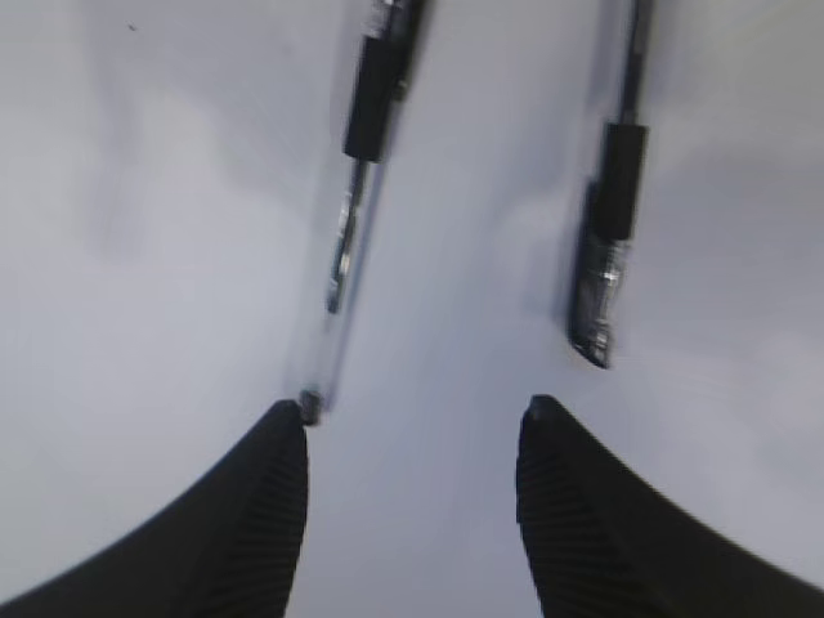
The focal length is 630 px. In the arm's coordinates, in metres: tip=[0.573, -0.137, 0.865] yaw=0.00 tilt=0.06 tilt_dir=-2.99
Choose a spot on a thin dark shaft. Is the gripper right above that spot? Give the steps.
Thin dark shaft: pixel (634, 63)
Where the gripper would land: (417, 273)
Offset right in the image: about 0.054 m
Offset up in the image: about 0.057 m
Image right, in the arm's axes = (cos(yaw), sin(yaw)) = (cos(0.00), sin(0.00)) = (1.000, 0.000)
Image up, in the arm's axes = (-sin(yaw), cos(yaw)) = (0.000, 1.000)
Move = offset right * image right + offset up * image up = 0.054 * (1.000, 0.000) + 0.057 * (0.000, 1.000) = (0.054, 0.057) m
Goal = tip + move = (0.573, -0.137) + (0.054, 0.057) = (0.627, -0.080) m
Distance to move = sqrt(0.054^2 + 0.057^2) = 0.079 m
Lined up (within 0.02 m)? 0.079 >= 0.02, so no
